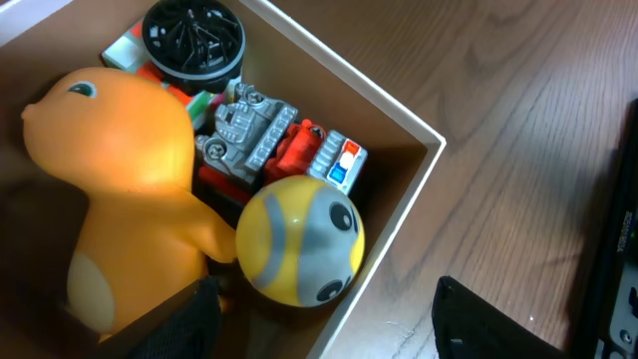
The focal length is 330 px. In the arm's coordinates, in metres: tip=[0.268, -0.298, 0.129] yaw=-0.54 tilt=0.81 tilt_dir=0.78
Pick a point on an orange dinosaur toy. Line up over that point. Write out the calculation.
Orange dinosaur toy: pixel (110, 130)
Spot straight below the gripper: (294, 292)
Offset right in the image: about -0.083 m
Offset up in the image: about 0.067 m
Image right, in the arm's axes = (cos(yaw), sin(yaw)) = (cos(-0.54), sin(-0.54)) = (0.858, -0.514)
Image up, in the arm's axes = (-sin(yaw), cos(yaw)) = (0.514, 0.858)
Move = offset right * image right + offset up * image up = -0.083 * (0.858, -0.514) + 0.067 * (0.514, 0.858) = (-0.037, 0.100) m
Target = tip + move = (0.268, -0.298) + (-0.037, 0.100) = (0.231, -0.198) m
Length of the move = sqrt((-0.037)^2 + 0.100^2) = 0.107 m
Lined up before the move (within 0.02 m)? 0.107 >= 0.02, so no
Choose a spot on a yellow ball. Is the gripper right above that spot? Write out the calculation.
Yellow ball: pixel (300, 227)
Spot straight below the gripper: (294, 292)
Offset right in the image: about 0.000 m
Offset up in the image: about 0.025 m
Image right, in the arm's axes = (cos(yaw), sin(yaw)) = (cos(-0.54), sin(-0.54)) = (0.858, -0.514)
Image up, in the arm's axes = (-sin(yaw), cos(yaw)) = (0.514, 0.858)
Move = offset right * image right + offset up * image up = 0.000 * (0.858, -0.514) + 0.025 * (0.514, 0.858) = (0.013, 0.021) m
Target = tip + move = (0.268, -0.298) + (0.013, 0.021) = (0.281, -0.277) m
Length of the move = sqrt(0.013^2 + 0.021^2) = 0.025 m
Lined up (within 0.02 m)? 0.025 >= 0.02, so no
